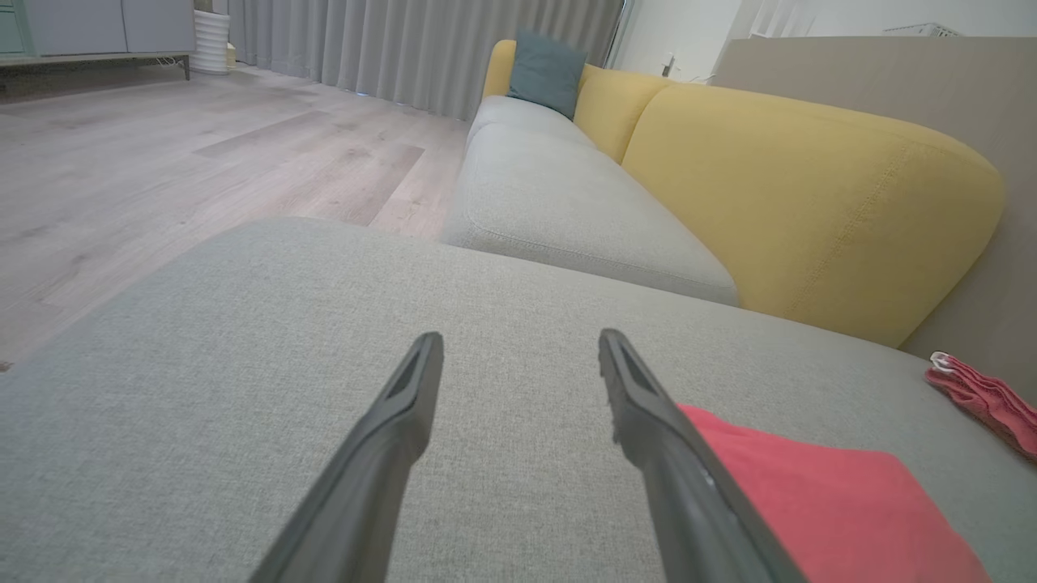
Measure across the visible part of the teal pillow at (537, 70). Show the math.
Real size ~ 43.0 cm
Endpoints: (515, 62), (578, 85)
Apparent size = sqrt((578 - 515)**2 + (85 - 62)**2) = 67 px
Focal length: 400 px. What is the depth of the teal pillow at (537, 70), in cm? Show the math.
Depth = focal length * real size / apparent size = 400 * 43.0 / 67 = 256.7 cm
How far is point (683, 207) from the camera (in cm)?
108.3
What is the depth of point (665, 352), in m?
0.369
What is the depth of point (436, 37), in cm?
315.1
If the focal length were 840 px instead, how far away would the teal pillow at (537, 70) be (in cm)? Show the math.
Depth = focal length * real size / apparent size = 840 * 43.0 / 67 = 539.1 cm
